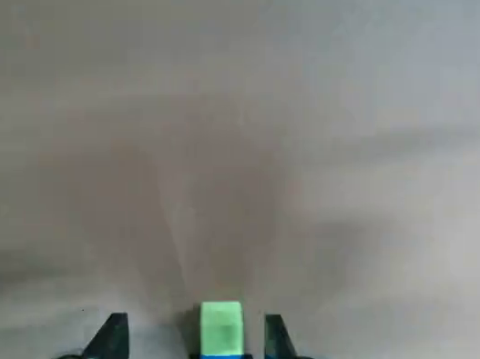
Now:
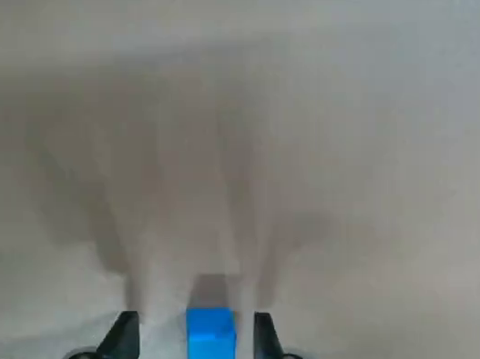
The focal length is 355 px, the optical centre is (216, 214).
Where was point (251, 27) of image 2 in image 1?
[239, 122]
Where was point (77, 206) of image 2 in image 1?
[109, 260]
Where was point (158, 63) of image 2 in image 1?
[167, 152]
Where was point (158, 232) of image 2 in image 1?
[172, 278]
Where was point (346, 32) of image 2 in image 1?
[317, 120]
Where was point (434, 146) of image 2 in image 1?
[399, 205]
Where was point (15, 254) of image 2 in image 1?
[62, 295]
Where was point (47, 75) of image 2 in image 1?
[84, 166]
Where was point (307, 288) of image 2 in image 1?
[297, 320]
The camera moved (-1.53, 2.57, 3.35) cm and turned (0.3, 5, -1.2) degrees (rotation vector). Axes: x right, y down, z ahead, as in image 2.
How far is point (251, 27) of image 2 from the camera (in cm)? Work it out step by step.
Match in image 1: (239, 122)
Lens distortion: small
Without the rotation = (239, 122) rotated by (-0.3, -5, 1.2) degrees = (210, 124)
Disparity in y = 124 - 27 = 97 px
Pixels from centre = 124 - 214 = -90 px
Depth = (focal length * move down - pixels from centre * move ahead) / disparity = (355 * 2.57 - (-90) * 3.35) / 97 = (912.35 - (-301.5)) / 97 = 1213.85 / 97 = 12.5 cm
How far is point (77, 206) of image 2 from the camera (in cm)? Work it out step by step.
Match in image 1: (109, 260)
Lens distortion: small
Without the rotation = (109, 260) rotated by (-0.3, -5, 1.2) degrees = (73, 261)
Disparity in y = 261 - 206 = 55 px
Pixels from centre = 261 - 214 = 47 px
Depth = (focal length * move down - pixels from centre * move ahead) / disparity = (355 * 2.57 - 47 * 3.35) / 55 = (912.35 - 157.45) / 55 = 754.9 / 55 = 13.7 cm
